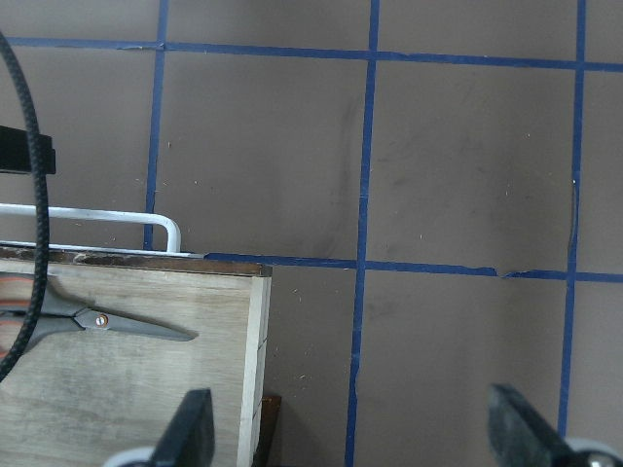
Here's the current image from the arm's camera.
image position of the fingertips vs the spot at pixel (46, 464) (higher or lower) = higher
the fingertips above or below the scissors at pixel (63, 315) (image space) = below
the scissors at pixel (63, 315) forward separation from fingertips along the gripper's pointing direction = 9 inches
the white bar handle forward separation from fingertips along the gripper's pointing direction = 9 inches
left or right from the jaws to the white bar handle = left
